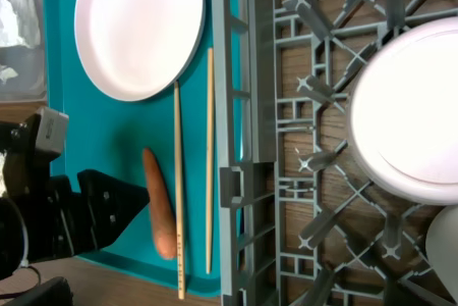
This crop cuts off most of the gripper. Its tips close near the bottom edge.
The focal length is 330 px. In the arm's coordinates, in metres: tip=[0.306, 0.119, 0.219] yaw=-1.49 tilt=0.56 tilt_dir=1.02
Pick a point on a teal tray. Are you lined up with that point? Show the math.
Teal tray: pixel (115, 126)
Where the gripper would land: (343, 191)
Offset right in the picture ≈ -0.277 m
Offset up in the picture ≈ 0.059 m
Picture right, in the arm's axes = (cos(yaw), sin(yaw)) = (cos(-1.49), sin(-1.49)) = (0.081, -0.997)
Picture up, in the arm's axes = (-sin(yaw), cos(yaw)) = (0.997, 0.081)
Move = offset right * picture right + offset up * picture up = -0.277 * (0.081, -0.997) + 0.059 * (0.997, 0.081) = (0.036, 0.281) m
Target = tip + move = (0.306, 0.119) + (0.036, 0.281) = (0.342, 0.400) m
Distance to move = sqrt(0.036^2 + 0.281^2) = 0.283 m
Lined up (within 0.02 m)? 0.283 >= 0.02, so no
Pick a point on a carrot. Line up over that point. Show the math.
Carrot: pixel (163, 220)
Where the gripper would land: (343, 191)
Offset right in the picture ≈ -0.186 m
Offset up in the picture ≈ -0.046 m
Picture right, in the arm's axes = (cos(yaw), sin(yaw)) = (cos(-1.49), sin(-1.49)) = (0.081, -0.997)
Picture up, in the arm's axes = (-sin(yaw), cos(yaw)) = (0.997, 0.081)
Move = offset right * picture right + offset up * picture up = -0.186 * (0.081, -0.997) + (-0.046) * (0.997, 0.081) = (-0.061, 0.182) m
Target = tip + move = (0.306, 0.119) + (-0.061, 0.182) = (0.245, 0.301) m
Distance to move = sqrt((-0.061)^2 + 0.182^2) = 0.192 m
Lined up before the move (within 0.02 m)? 0.192 >= 0.02, so no
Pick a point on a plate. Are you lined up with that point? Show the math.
Plate: pixel (137, 30)
Where the gripper would land: (343, 191)
Offset right in the picture ≈ -0.233 m
Offset up in the picture ≈ 0.169 m
Picture right, in the arm's axes = (cos(yaw), sin(yaw)) = (cos(-1.49), sin(-1.49)) = (0.081, -0.997)
Picture up, in the arm's axes = (-sin(yaw), cos(yaw)) = (0.997, 0.081)
Move = offset right * picture right + offset up * picture up = -0.233 * (0.081, -0.997) + 0.169 * (0.997, 0.081) = (0.150, 0.246) m
Target = tip + move = (0.306, 0.119) + (0.150, 0.246) = (0.456, 0.365) m
Distance to move = sqrt(0.150^2 + 0.246^2) = 0.288 m
Lined up (within 0.02 m)? 0.288 >= 0.02, so no
